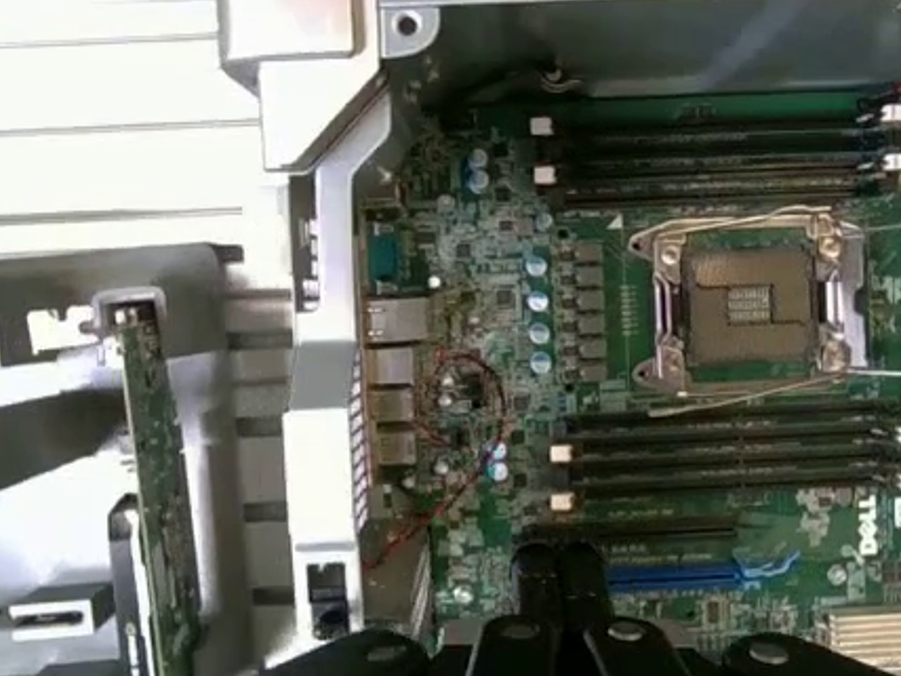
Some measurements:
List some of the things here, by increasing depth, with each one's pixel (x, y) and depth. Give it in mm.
1. blue plastic part: [382, 249]; 354 mm
2. blue plastic part: [721, 573]; 356 mm

